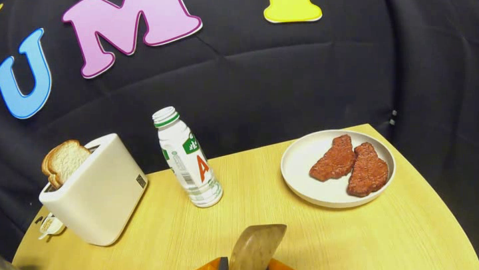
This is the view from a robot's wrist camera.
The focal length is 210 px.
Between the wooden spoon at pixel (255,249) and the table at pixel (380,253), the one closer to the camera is the wooden spoon.
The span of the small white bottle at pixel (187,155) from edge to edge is 61 millimetres.
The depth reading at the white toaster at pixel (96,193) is 325 millimetres.
